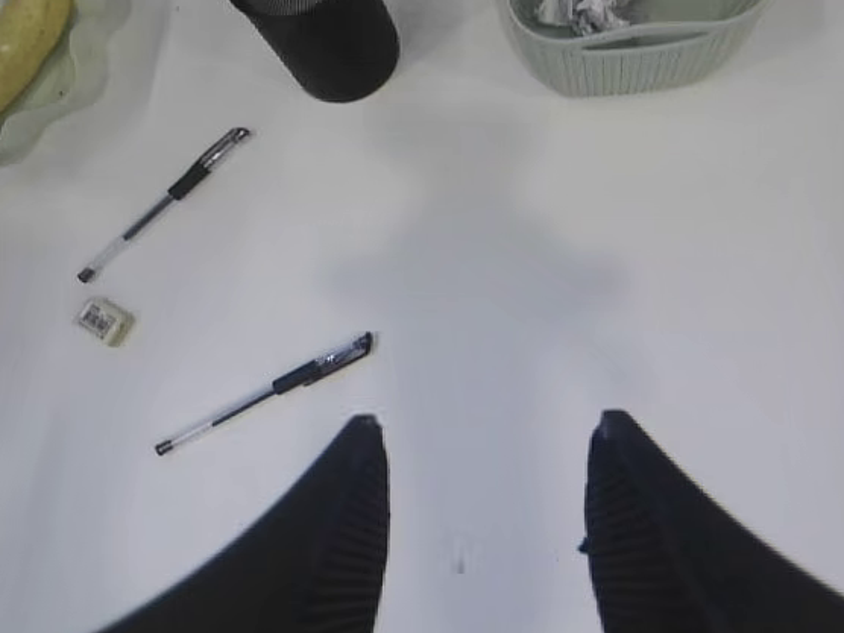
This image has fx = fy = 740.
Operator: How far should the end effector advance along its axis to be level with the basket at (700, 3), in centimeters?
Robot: Roughly 42.1 centimeters ahead of the tips.
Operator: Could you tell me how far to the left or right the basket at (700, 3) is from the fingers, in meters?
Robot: About 0.153 meters to the right.
